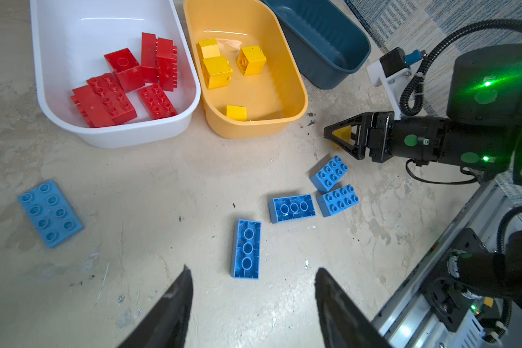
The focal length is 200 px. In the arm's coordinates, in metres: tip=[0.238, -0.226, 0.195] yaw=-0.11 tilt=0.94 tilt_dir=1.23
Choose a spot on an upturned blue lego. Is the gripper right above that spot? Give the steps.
Upturned blue lego: at (247, 237)
Where the gripper would land: (208, 268)
Gap right in the image ≈ 0.046 m
Gap up in the image ≈ 0.034 m
Image right, in the arm's axes = (cos(yaw), sin(yaw)) = (cos(-0.11), sin(-0.11)) = (0.994, -0.110)
Image up, in the arm's axes = (-sin(yaw), cos(yaw)) = (0.110, 0.994)
Move = gap right × image right + gap up × image up = 0.046 × (0.994, -0.110) + 0.034 × (0.110, 0.994) = (0.049, 0.029) m
New position = tip + move = (0.238, -0.226) + (0.049, 0.029) = (0.287, -0.197) m
Distance to move = √(0.049² + 0.029²) = 0.057 m
Lined up (within 0.02 m)? 0.057 ≥ 0.02, so no
